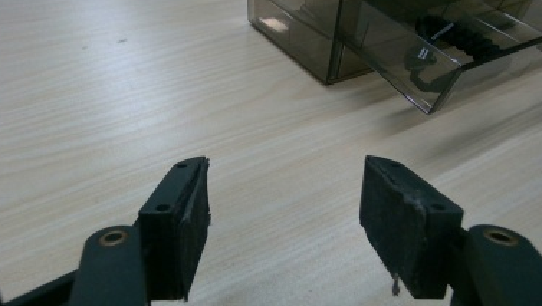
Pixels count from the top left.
How much distance separates the camera from pixel column 397, row 255? No need to be exact.
Looks like 3 in.
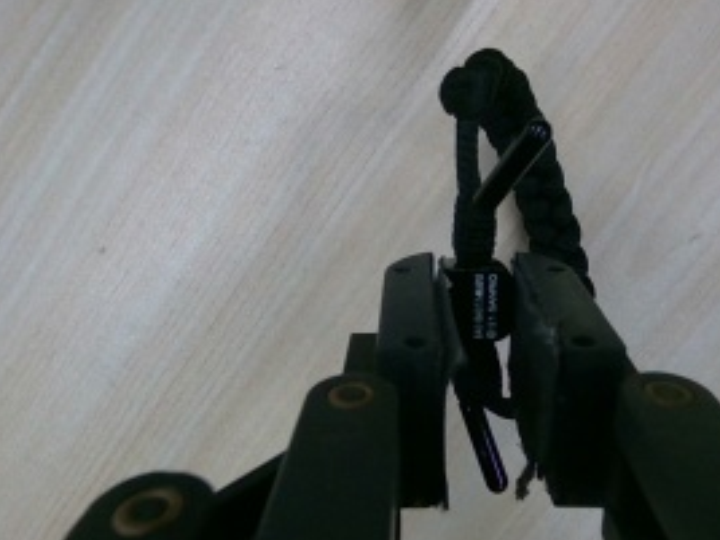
How much distance separates the camera from pixel column 616, row 227? No need to be exact.
Looks like 6 in.
